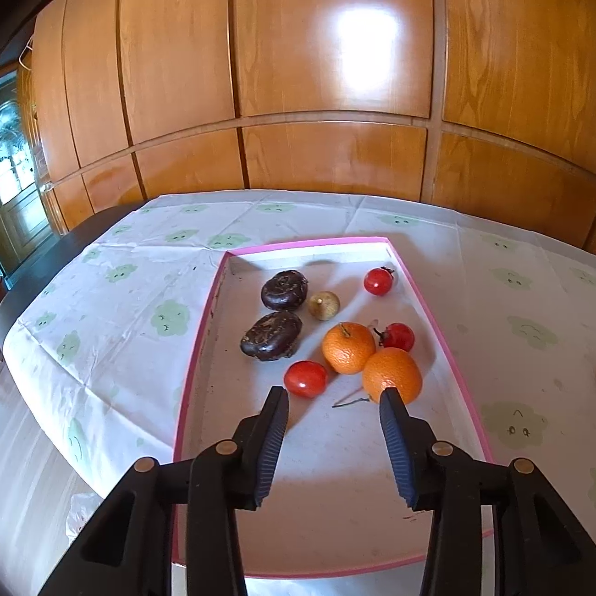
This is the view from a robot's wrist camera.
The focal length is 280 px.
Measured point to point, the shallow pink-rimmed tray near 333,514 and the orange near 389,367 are 10.0 centimeters apart.
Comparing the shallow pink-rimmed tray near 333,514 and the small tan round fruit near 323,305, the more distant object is the small tan round fruit.
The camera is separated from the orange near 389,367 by 17.5 centimeters.
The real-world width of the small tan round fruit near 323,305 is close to 2.7 centimeters.
